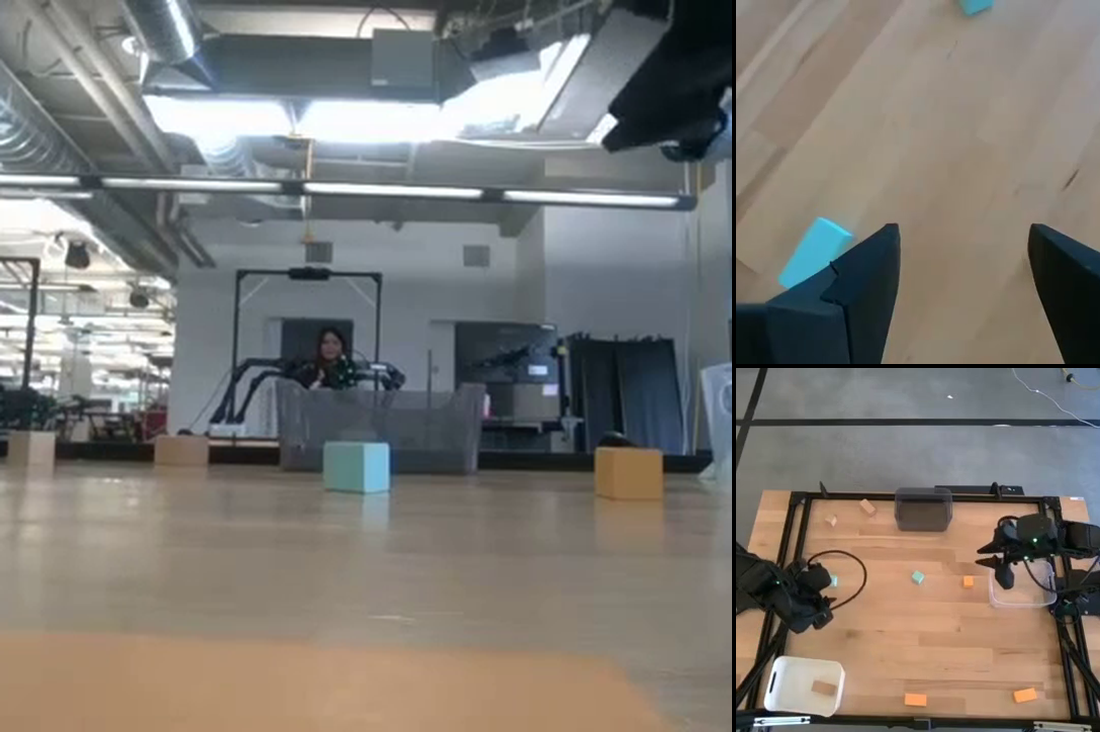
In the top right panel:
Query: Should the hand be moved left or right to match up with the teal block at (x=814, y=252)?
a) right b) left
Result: b
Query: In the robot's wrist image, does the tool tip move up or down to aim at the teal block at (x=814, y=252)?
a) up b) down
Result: b
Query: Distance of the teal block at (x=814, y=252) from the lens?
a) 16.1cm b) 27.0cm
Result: b
